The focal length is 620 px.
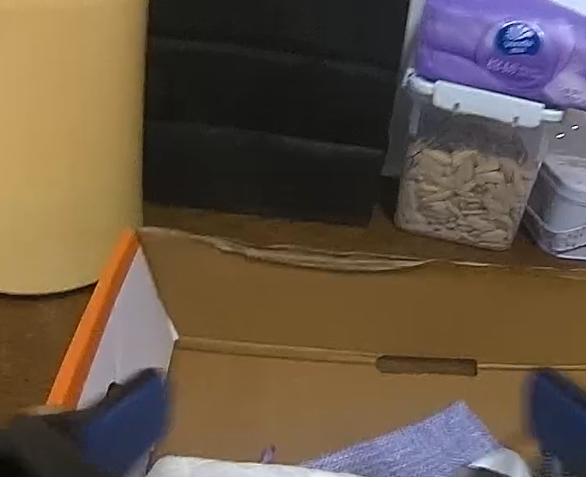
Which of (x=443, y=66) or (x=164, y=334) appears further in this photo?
(x=443, y=66)

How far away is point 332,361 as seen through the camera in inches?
13.03

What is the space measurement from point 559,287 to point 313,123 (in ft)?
0.716

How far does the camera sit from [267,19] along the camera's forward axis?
1.367 ft

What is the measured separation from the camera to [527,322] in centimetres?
32.4

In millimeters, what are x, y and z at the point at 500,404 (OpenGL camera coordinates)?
(112, -91, -313)

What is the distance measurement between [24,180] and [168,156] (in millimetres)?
158

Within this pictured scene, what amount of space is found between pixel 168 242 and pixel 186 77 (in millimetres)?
185

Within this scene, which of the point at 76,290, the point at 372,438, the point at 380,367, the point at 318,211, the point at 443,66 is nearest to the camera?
the point at 372,438

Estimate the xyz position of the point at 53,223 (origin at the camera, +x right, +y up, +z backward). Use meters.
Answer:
(-0.138, 0.008, -0.336)

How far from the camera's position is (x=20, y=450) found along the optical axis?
0.083 m

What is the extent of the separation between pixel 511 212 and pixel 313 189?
6.01 inches

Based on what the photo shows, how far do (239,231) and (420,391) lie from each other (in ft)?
0.655

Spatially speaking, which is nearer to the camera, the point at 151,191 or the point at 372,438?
the point at 372,438

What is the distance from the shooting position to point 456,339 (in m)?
0.330

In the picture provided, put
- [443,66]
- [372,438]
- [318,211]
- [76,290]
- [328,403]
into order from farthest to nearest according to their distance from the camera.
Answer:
1. [318,211]
2. [443,66]
3. [76,290]
4. [328,403]
5. [372,438]

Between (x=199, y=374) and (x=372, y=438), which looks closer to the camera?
(x=372, y=438)

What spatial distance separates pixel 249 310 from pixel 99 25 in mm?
172

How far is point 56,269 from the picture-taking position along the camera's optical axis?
1.143 feet

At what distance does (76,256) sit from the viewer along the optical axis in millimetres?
353

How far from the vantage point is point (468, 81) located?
407mm

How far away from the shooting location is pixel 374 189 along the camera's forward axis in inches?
18.28

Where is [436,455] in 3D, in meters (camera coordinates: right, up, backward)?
(0.066, -0.102, -0.271)
